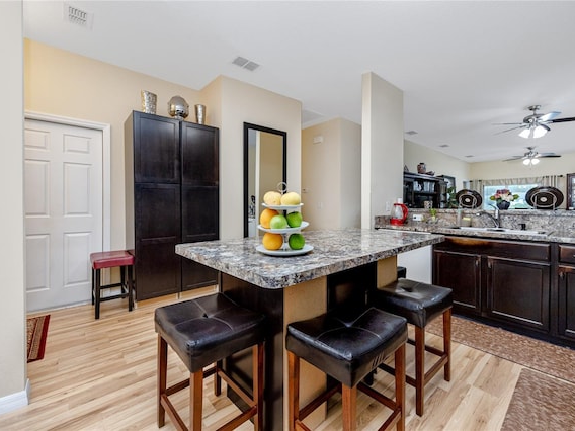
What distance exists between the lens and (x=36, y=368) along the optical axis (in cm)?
196

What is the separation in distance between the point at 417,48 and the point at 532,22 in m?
0.92

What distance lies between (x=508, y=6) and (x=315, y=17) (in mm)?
1544

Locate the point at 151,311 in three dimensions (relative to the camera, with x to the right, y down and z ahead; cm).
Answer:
(-147, 104, 301)

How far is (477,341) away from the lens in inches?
89.3

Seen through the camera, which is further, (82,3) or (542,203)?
(542,203)

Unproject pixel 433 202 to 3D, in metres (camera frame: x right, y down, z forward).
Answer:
(3.77, -0.33, 6.88)

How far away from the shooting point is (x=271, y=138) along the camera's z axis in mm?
4000

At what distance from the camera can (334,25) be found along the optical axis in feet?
8.11

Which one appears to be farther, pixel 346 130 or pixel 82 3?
pixel 346 130

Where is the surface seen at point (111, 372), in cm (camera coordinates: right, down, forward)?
(-120, 108, 192)

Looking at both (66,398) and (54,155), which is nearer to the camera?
(66,398)

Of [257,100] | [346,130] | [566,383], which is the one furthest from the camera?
[346,130]

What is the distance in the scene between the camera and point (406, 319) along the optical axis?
4.50 feet

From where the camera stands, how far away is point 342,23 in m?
2.44

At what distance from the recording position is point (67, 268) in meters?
3.11

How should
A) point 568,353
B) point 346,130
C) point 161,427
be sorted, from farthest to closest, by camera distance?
point 346,130 → point 568,353 → point 161,427

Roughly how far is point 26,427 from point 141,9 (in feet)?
9.85

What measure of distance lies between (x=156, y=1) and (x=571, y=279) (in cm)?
404

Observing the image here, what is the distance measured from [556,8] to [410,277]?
2618 mm

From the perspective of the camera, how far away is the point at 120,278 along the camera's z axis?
3.31 m

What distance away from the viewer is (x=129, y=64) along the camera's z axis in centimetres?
329

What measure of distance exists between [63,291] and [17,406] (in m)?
1.79
